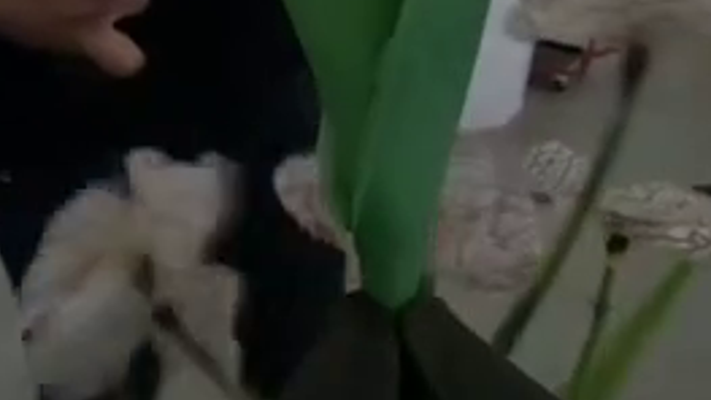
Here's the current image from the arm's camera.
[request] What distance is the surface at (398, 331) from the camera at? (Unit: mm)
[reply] 95 mm.
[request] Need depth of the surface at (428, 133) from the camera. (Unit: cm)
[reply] I'd estimate 11.9 cm.
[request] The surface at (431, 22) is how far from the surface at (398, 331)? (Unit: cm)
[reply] I get 4.6 cm.
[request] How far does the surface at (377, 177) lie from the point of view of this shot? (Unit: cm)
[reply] It's roughly 11.9 cm from the lens.
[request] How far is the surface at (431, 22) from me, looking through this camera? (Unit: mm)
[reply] Maybe 120 mm.
